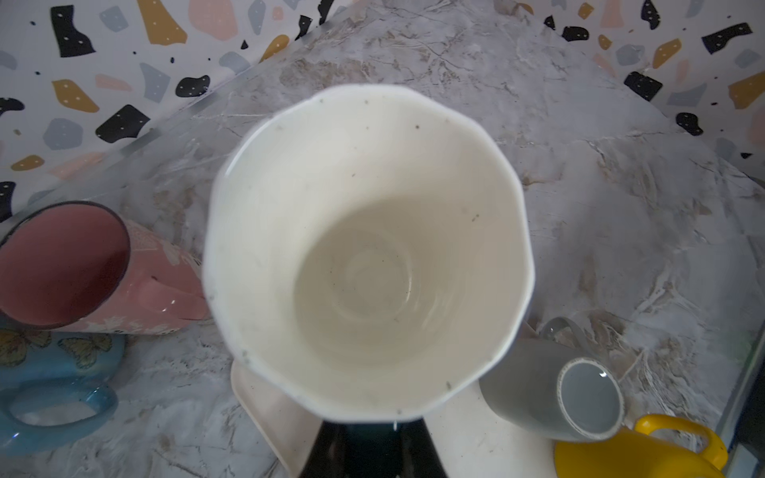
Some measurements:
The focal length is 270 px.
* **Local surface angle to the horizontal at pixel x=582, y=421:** 8 deg
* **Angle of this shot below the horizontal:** 69 deg
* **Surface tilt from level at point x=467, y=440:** 0 deg
